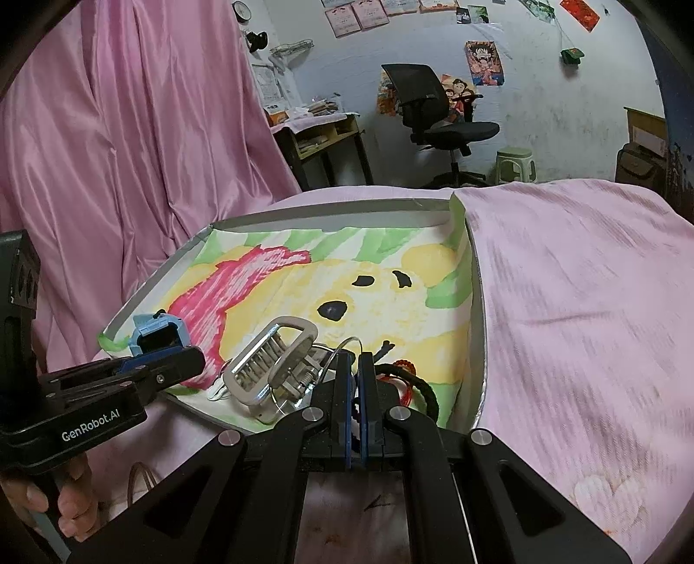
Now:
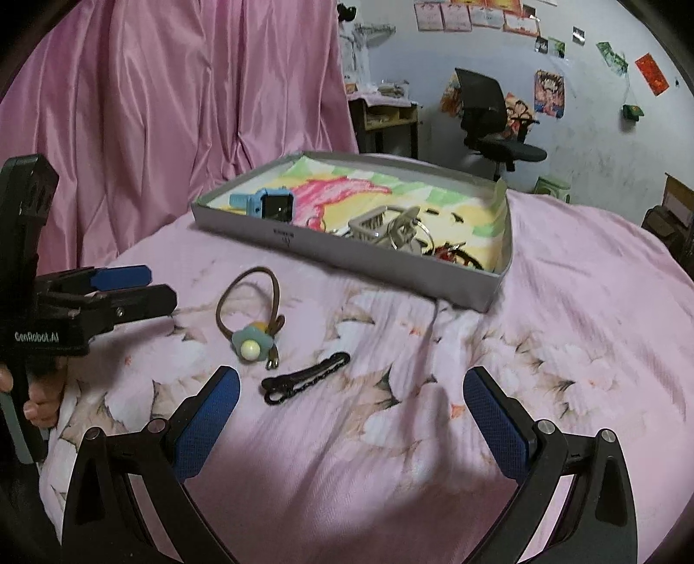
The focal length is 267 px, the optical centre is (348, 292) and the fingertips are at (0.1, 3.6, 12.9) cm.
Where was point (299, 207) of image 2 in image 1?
[201, 318]
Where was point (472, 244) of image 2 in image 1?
[425, 332]
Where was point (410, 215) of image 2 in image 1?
[305, 340]
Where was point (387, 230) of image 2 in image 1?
[269, 382]
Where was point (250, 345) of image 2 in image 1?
out of view
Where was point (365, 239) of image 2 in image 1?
[241, 405]
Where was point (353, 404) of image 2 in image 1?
out of view
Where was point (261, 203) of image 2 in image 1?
[139, 347]
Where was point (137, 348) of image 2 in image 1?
out of view
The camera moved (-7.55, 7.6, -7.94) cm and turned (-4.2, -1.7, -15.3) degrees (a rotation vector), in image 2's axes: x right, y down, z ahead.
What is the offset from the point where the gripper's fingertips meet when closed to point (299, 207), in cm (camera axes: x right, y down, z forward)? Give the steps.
Match in image 1: (201, 318)
Lens distortion: too large to triangulate
Depth by eye ≈ 31.7 cm
Right of the camera ≈ -6.1 cm
Down from the camera ≈ -10.7 cm
From the fingertips = (right, down, depth) - fingertips = (-6.1, -10.7, 31.7) - (0.1, 3.6, 12.9) = (-6.2, -14.3, 18.8) cm
If I closed now, would that point be between the fingertips? no
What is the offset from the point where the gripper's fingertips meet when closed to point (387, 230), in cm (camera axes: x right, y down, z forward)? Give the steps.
Match in image 1: (269, 382)
Lens distortion: small
With the camera's turn undone = (269, 382) rotated by (4.2, 1.7, 15.3) degrees = (261, 338)
Parallax in x = 261 - 387 = -126 px
Pixels from centre = 261 - 348 = -87 px
Depth = (focal length · move right - pixels from centre · move ahead) / parallax = (267 · (-7.55) - (-87) · (-7.94)) / (-126) = (-2015.85 - 690.78) / (-126) = -2706.63 / (-126) = 21.5 cm
Right of the camera ≈ 3.2 cm
Down from the camera ≈ -5.2 cm
From the fingertips = (right, down, depth) - fingertips = (3.2, -5.2, 21.5) - (0.1, 3.6, 12.9) = (3.1, -8.8, 8.6) cm
If I closed now, would that point be between the fingertips? no
